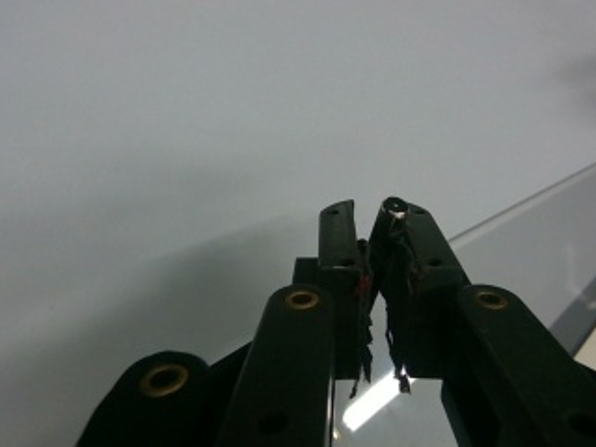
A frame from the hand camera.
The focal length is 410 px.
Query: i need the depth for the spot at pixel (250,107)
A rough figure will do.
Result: 17 cm
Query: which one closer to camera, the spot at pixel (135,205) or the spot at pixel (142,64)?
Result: the spot at pixel (135,205)
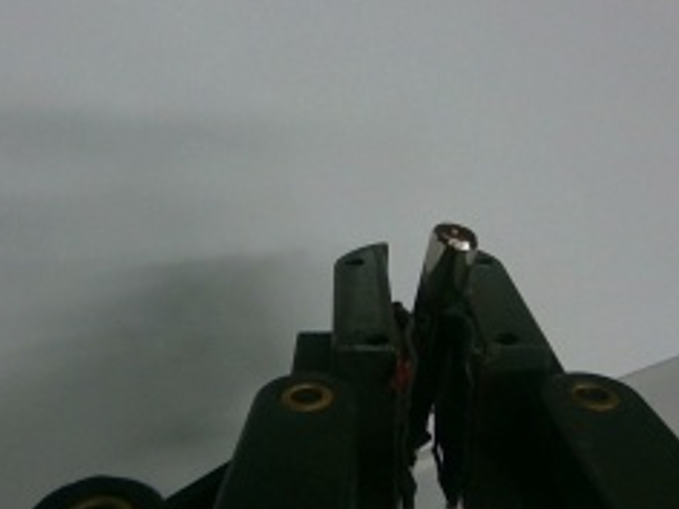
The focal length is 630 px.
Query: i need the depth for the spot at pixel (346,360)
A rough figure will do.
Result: 8 cm
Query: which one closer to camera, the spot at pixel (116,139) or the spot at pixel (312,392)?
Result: the spot at pixel (312,392)
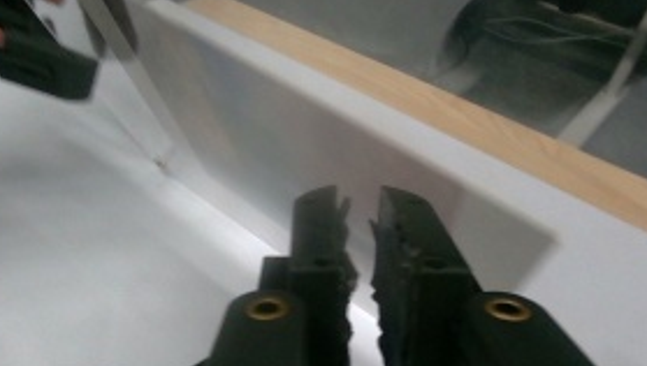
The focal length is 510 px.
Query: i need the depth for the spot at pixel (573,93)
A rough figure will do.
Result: 167 cm
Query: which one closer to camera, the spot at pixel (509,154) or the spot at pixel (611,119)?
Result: the spot at pixel (509,154)
